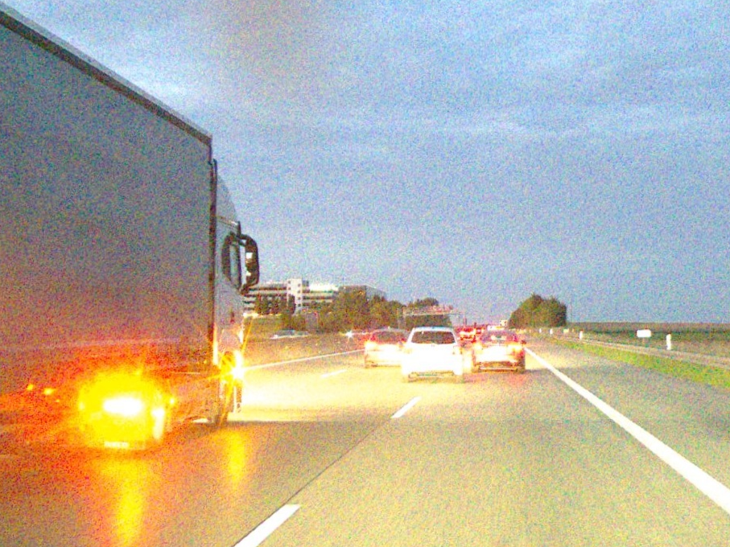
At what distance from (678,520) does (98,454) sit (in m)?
6.72

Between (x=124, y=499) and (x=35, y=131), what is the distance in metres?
3.19

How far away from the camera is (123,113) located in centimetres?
1443

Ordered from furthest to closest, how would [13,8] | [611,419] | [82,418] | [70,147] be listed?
[611,419] → [82,418] → [70,147] → [13,8]

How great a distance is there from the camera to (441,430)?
1915 cm

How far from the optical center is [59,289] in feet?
41.2

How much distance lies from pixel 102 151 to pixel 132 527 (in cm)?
480

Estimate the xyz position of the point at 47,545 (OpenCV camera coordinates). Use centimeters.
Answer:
(-217, 180, 928)

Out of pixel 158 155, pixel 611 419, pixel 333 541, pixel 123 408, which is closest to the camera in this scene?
pixel 333 541

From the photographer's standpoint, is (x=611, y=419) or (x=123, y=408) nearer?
(x=123, y=408)

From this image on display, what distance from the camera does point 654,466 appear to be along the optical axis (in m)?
14.1

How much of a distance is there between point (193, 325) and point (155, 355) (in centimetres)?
183

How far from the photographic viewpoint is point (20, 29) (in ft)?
37.7

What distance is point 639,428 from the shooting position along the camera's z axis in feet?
63.8

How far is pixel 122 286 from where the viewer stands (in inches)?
569

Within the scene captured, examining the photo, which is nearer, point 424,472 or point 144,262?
point 424,472

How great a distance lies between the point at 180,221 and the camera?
55.2 feet

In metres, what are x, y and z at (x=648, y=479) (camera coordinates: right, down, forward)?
(2.86, 2.00, 12.90)

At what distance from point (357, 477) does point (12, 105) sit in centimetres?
464

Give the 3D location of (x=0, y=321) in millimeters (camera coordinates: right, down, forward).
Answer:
(-2967, 383, 11170)

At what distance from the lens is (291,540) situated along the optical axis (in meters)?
9.30

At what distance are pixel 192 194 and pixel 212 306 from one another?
1641 millimetres
